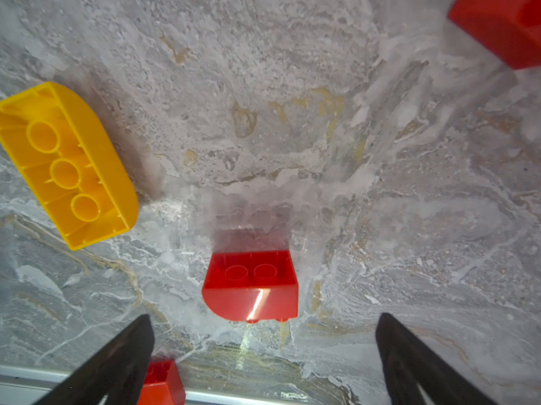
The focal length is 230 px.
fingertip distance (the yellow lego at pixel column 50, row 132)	12.1 cm
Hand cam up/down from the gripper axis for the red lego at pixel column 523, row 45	Up
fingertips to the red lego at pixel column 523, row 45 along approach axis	5.8 cm
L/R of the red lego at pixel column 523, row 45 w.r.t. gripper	Right
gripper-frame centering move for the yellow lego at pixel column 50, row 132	Left by 9.3 cm and up by 6.8 cm
